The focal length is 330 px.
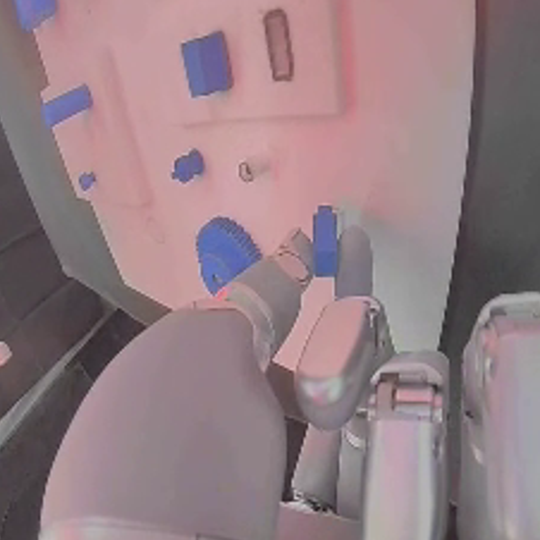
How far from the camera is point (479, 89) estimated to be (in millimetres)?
101

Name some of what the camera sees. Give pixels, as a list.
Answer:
- small blue peg [323,242]

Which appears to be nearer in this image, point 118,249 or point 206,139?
point 206,139

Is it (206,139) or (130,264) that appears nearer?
(206,139)

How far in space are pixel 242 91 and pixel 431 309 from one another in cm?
12.6

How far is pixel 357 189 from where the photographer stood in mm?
147

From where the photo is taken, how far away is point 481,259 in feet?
0.414

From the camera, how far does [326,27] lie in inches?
4.51

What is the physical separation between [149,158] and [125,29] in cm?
8.0

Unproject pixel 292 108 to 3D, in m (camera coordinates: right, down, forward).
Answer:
(0.010, -0.059, 0.141)

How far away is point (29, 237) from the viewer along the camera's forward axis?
1016mm

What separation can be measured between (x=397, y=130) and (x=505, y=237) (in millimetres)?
58

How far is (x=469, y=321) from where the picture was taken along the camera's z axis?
0.140m

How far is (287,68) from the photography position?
132mm

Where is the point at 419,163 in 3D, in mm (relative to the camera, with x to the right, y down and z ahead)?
(61, -36, 123)

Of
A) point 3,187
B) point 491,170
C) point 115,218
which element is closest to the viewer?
point 491,170

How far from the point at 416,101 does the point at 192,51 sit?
0.324 feet

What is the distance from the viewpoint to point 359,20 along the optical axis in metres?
0.112
